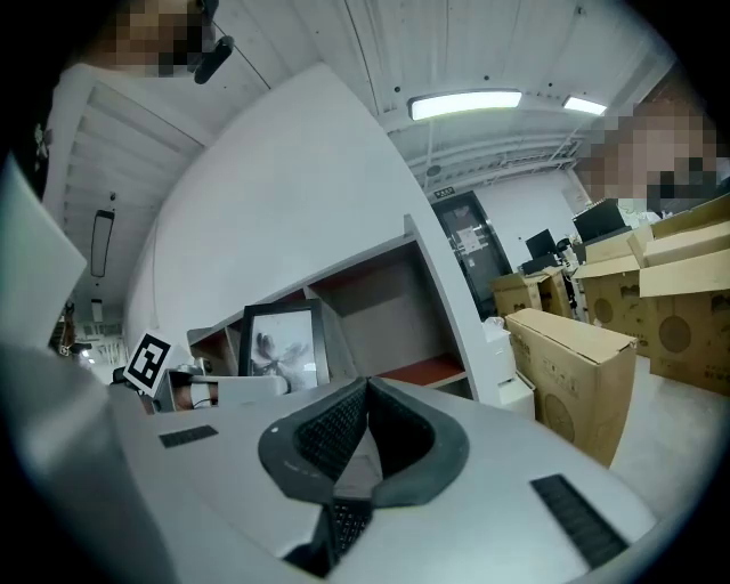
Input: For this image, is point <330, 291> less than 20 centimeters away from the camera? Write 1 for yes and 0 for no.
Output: 0
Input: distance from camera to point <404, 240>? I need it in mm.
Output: 319
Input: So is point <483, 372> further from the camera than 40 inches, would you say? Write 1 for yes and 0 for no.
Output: 0
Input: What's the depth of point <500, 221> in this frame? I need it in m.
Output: 2.660
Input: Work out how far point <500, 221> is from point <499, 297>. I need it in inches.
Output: 62.0
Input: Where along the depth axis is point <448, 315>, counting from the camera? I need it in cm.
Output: 29.4
